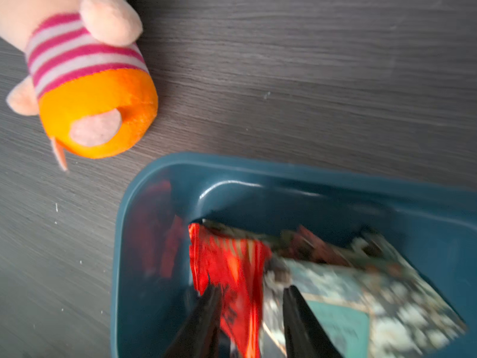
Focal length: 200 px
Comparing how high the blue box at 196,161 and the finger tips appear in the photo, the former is higher.
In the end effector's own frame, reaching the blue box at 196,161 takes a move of 3.2 cm left, 5.0 cm up and 3.1 cm forward.
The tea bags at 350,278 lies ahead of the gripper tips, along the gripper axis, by 1.2 cm.
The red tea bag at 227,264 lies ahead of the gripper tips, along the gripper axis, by 2.9 cm.
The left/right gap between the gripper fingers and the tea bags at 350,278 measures 4.9 cm right.
